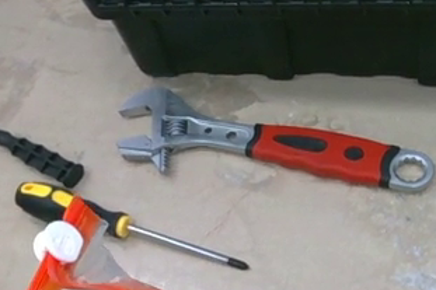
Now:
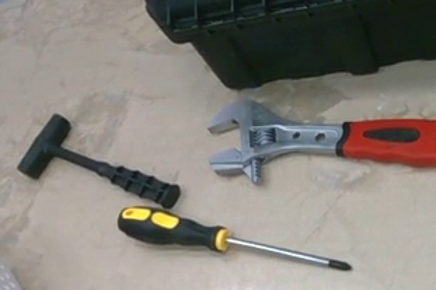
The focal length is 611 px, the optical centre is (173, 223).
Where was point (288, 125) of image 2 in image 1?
[200, 119]
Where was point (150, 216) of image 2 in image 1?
[51, 193]
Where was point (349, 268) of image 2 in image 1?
[247, 267]
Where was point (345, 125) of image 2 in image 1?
[257, 127]
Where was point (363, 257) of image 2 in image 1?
[261, 258]
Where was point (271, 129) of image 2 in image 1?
[183, 121]
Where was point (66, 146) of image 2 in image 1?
out of view
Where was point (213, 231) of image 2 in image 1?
[115, 217]
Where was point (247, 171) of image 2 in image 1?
[155, 160]
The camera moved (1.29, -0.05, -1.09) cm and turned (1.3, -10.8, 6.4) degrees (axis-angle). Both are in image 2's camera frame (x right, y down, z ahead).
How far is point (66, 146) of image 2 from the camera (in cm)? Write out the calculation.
Same point in image 1: out of view, so can't triangulate
Estimated depth ≈ 64.9 cm
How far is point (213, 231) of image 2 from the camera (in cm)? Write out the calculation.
Same point in image 1: (115, 217)
Lens distortion: small
Without the rotation = (115, 217) rotated by (-1.3, 10.8, -6.4) degrees = (231, 231)
Disparity in x = 231 - 213 = 18 px
Pixels from centre = 231 - 173 = 58 px
Depth = (focal length × move right - pixels from centre × move ahead) / disparity = (611 × 1.29 - 58 × (-1.09)) / 18 = (788.19 - (-63.22)) / 18 = 851.41 / 18 = 47.3 cm
